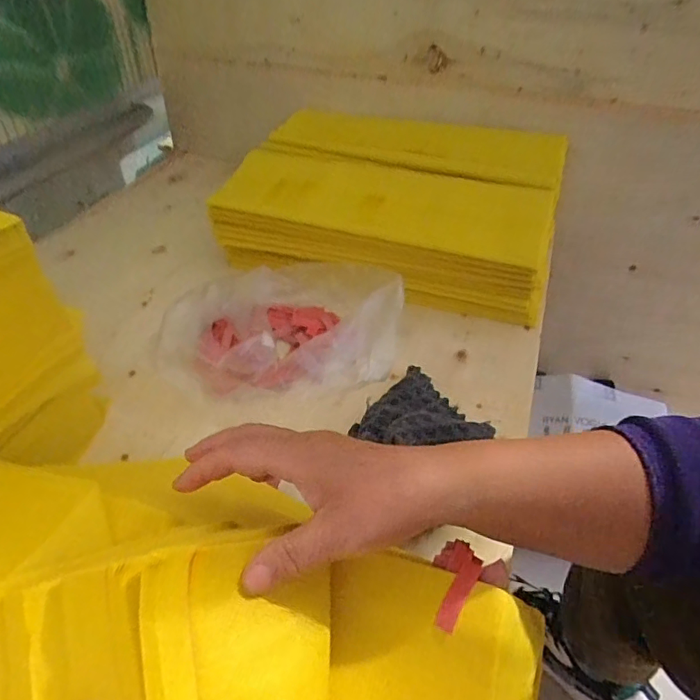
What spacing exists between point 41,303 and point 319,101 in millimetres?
568

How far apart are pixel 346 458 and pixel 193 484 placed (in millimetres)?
91

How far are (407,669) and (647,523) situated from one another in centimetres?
15.1

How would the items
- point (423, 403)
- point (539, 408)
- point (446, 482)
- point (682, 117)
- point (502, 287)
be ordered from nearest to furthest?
point (446, 482) < point (423, 403) < point (502, 287) < point (682, 117) < point (539, 408)

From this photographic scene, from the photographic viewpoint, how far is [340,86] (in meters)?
0.747

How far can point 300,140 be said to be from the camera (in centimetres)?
66.8

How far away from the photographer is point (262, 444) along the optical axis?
28.6 cm

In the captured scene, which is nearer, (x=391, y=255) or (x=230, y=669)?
(x=230, y=669)

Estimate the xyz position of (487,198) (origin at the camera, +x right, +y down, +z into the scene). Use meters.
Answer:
(0.153, -0.169, 0.578)

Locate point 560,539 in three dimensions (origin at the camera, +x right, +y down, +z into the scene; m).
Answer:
(0.117, 0.105, 0.287)

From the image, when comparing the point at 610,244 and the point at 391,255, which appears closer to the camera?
the point at 391,255

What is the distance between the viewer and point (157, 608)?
216 millimetres

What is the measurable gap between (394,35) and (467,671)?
72.1 cm

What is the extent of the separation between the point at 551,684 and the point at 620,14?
825 millimetres

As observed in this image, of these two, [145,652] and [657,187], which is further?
[657,187]

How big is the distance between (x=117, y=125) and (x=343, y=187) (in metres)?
0.504

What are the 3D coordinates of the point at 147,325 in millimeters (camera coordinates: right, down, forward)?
(-217, -26, 556)

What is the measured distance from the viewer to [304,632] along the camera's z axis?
0.255 m

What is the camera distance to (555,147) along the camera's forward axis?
0.672 metres

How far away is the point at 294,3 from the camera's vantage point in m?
0.708

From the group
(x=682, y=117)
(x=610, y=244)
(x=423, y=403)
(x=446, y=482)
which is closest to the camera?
(x=446, y=482)

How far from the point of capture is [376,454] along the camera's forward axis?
0.273 meters

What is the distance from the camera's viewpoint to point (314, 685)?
245 mm
